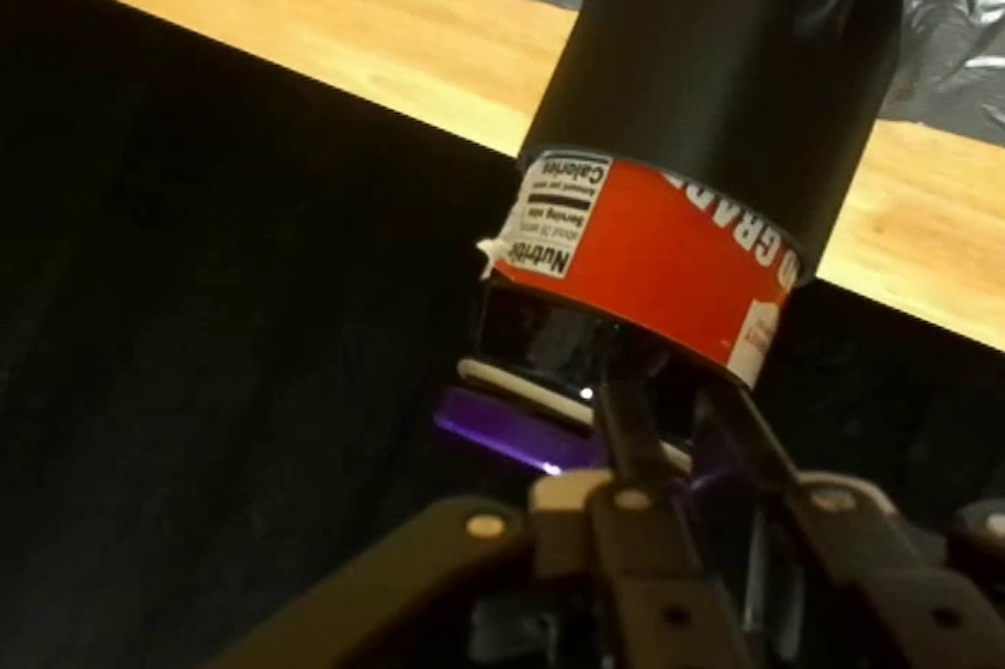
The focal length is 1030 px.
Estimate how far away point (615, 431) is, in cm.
14.9
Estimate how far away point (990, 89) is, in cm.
27.3
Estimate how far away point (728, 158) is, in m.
0.230
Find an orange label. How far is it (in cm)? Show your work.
Position in the image: (625, 238)
Opposite edges: (519, 194), (779, 309)
Apparent size = sqrt((779 - 519)^2 + (309 - 194)^2) = 284 px
Actual size ≈ 6.7 cm
Depth = focal length * actual size / apparent size = 1030 * 6.7 / 284 = 24.3 cm
